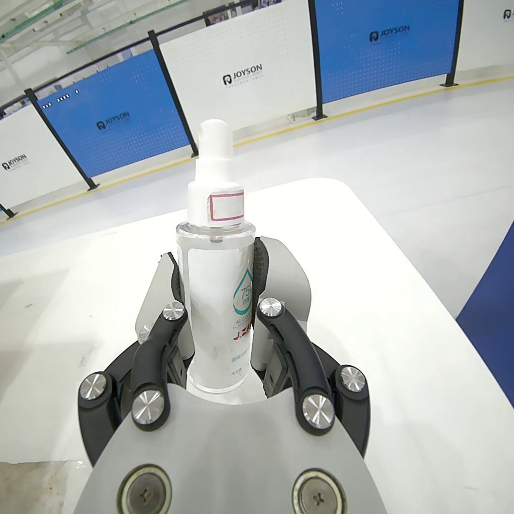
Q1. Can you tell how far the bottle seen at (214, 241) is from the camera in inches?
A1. 3.8 inches.

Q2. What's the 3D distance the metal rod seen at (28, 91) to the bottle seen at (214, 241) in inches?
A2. 134.9 inches.

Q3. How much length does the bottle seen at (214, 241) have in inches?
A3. 5.0 inches.

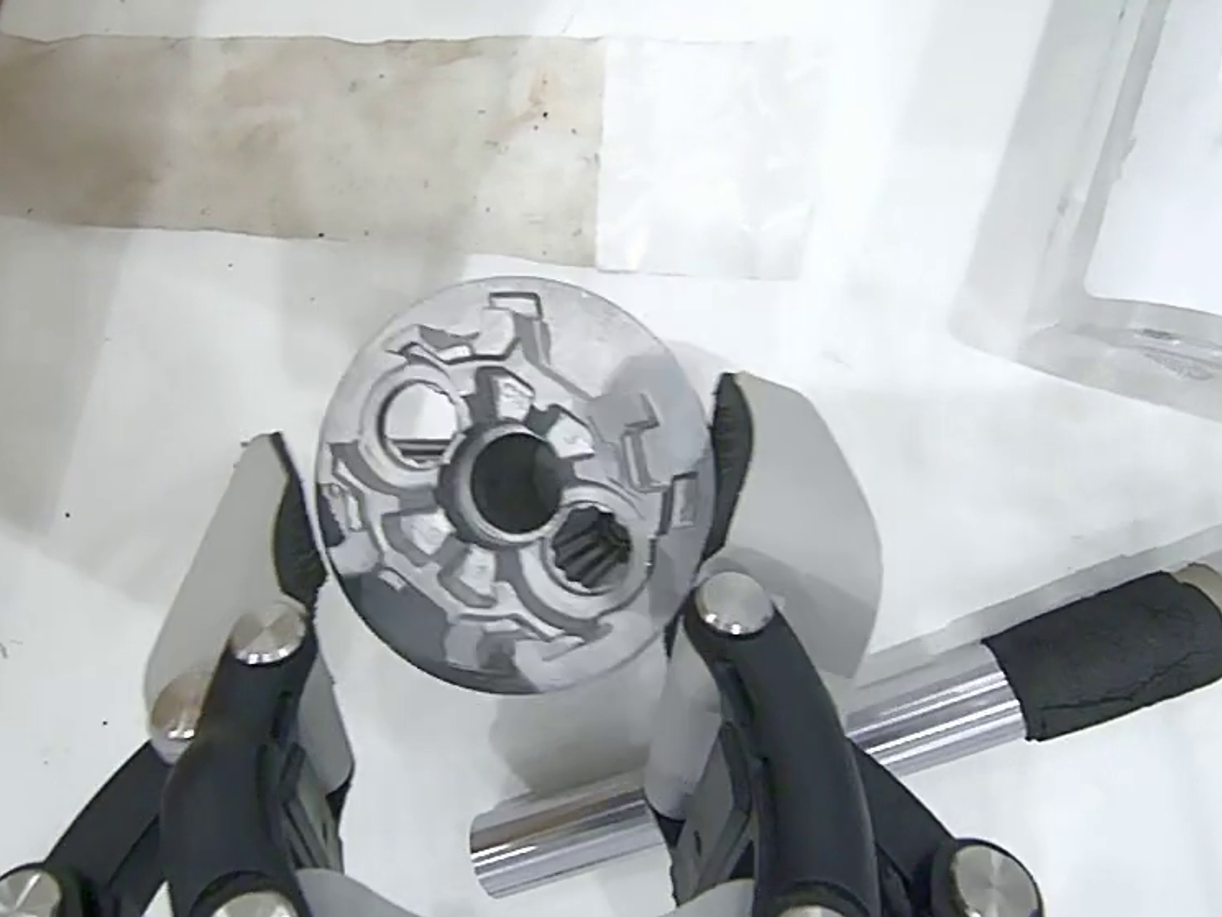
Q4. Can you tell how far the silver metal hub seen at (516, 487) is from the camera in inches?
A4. 4.3 inches.

